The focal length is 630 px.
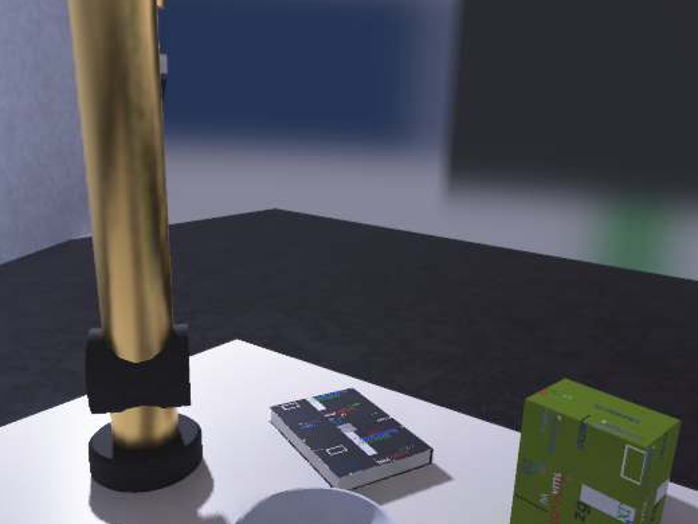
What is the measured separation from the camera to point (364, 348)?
2942 mm

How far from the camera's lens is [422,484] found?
24.94 inches

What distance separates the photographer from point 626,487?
0.443 metres

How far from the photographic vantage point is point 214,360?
93.0 centimetres

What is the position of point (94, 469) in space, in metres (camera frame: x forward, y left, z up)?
(0.618, 0.247, -0.203)

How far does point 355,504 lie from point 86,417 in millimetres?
375

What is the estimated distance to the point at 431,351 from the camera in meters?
2.933

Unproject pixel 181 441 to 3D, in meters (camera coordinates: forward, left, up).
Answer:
(0.640, 0.169, -0.183)

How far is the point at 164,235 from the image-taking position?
0.575 metres

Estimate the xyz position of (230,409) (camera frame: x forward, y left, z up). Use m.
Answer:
(0.784, 0.147, -0.184)

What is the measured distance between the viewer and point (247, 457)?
67.7cm

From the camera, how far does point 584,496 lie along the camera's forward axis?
470 mm

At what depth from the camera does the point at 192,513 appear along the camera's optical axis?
1.908 ft
